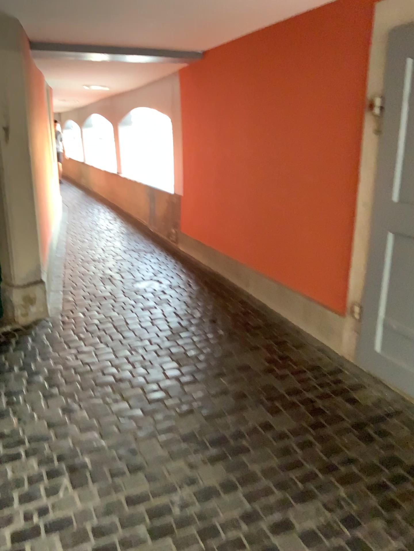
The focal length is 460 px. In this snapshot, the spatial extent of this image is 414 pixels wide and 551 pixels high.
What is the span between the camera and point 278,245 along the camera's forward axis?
3.56m

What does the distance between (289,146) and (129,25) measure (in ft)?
4.50

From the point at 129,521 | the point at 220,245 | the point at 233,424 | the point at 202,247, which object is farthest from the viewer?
the point at 202,247

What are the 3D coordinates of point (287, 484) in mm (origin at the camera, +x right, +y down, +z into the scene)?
(330, 881, 1916)

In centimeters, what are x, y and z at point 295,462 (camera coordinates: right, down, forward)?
(39, 84, 204)

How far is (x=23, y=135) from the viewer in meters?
3.18

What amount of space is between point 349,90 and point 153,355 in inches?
78.6

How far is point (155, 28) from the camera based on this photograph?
3.21 m

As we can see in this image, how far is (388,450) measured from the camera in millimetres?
2121

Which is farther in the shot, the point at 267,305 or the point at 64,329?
the point at 267,305

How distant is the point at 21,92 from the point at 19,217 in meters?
0.86

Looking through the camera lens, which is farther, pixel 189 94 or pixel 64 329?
pixel 189 94

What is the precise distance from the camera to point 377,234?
2.53m

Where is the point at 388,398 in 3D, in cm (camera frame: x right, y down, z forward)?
(99, 68, 251)

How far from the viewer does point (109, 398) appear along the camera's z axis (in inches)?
98.3

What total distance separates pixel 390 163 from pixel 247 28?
1641 millimetres

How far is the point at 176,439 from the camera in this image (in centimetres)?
219

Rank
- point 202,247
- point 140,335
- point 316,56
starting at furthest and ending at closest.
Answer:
1. point 202,247
2. point 140,335
3. point 316,56

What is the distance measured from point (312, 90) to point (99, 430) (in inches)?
94.1

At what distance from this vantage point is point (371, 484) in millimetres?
1923

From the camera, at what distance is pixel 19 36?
3.23 meters

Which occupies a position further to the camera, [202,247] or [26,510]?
[202,247]

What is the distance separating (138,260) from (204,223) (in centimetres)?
84
